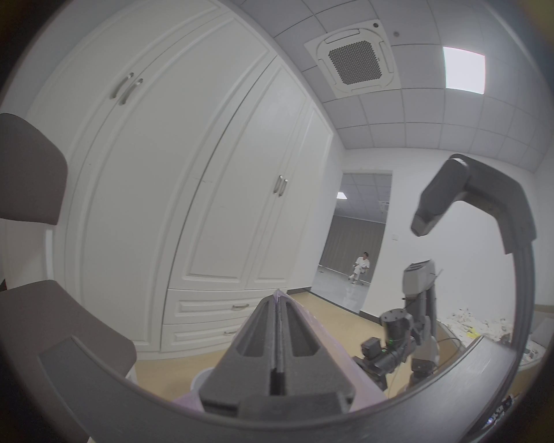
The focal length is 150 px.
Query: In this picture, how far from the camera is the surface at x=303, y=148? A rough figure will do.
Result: approximately 90 centimeters
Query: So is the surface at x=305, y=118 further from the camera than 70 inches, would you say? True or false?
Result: false
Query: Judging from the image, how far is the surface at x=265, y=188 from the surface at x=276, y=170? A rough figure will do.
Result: approximately 12 centimeters
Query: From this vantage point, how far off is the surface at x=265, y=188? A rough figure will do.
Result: approximately 75 centimeters
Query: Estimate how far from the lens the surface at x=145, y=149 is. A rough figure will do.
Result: approximately 35 centimeters
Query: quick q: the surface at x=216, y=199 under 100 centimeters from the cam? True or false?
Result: true
